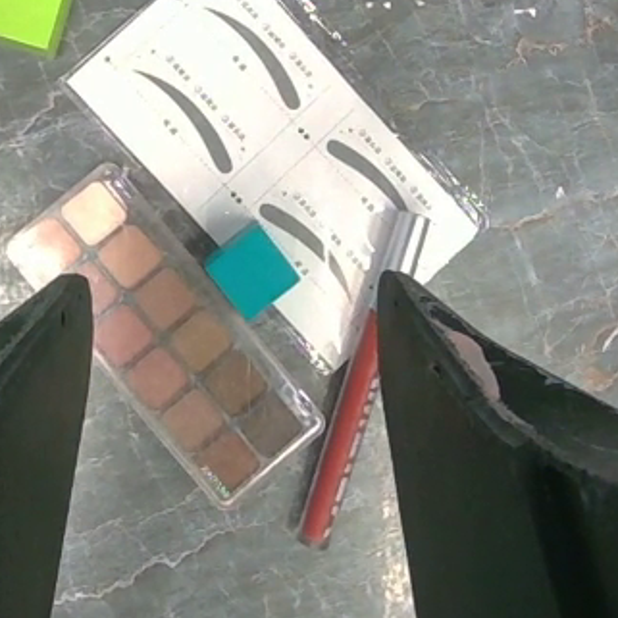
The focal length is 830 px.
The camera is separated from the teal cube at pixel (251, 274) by 30 centimeters.
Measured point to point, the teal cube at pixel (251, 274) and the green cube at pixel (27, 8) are 12 centimeters apart.
